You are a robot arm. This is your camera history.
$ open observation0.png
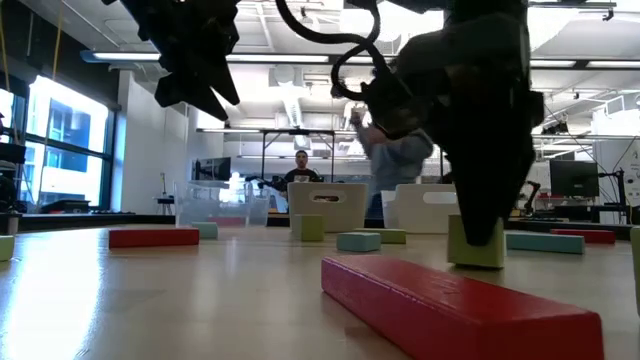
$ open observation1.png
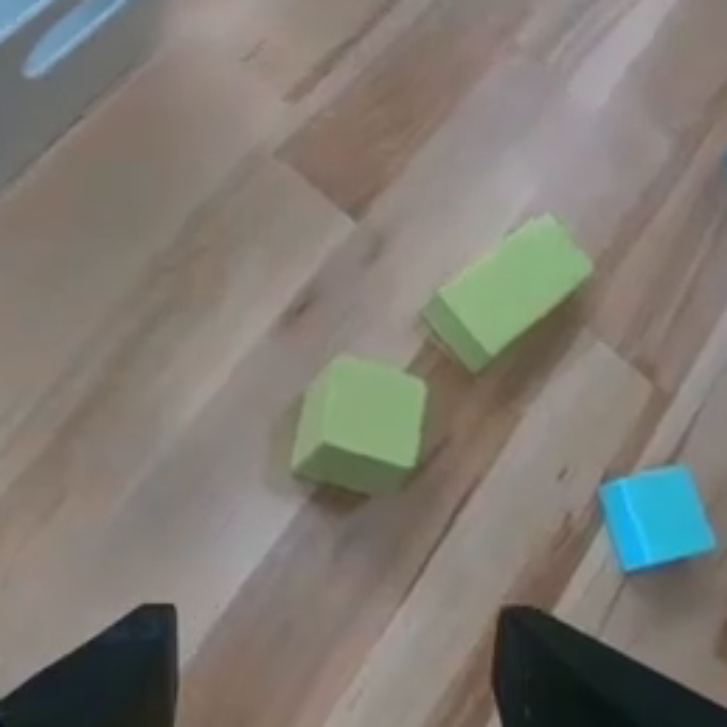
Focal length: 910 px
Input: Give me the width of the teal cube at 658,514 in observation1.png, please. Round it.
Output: ~3 cm.
